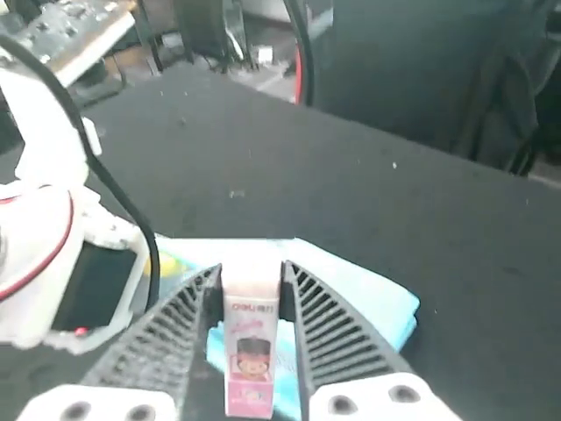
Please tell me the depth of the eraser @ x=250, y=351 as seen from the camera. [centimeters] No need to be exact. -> 13 cm
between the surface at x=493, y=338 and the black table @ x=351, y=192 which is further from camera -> the black table @ x=351, y=192
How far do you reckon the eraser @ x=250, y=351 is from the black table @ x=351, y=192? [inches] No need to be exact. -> 12 in
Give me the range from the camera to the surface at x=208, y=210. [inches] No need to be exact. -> 17 in
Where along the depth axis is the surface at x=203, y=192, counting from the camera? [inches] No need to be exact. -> 17 in
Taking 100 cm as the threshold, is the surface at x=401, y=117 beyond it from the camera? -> nope
